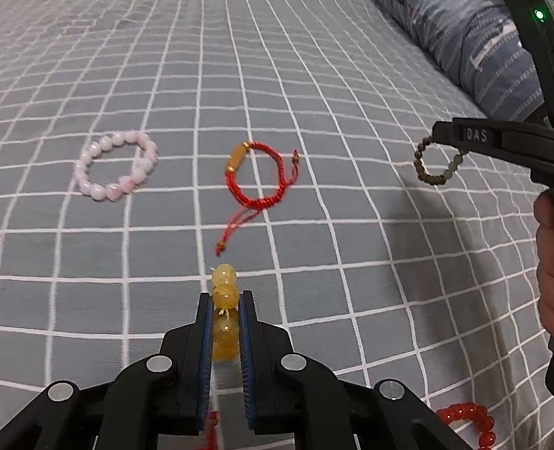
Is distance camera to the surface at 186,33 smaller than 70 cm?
Yes
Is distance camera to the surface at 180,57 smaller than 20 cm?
No
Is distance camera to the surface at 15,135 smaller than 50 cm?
Yes
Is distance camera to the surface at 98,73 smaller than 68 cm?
Yes
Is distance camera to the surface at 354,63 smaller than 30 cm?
No
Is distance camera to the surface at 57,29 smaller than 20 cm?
No
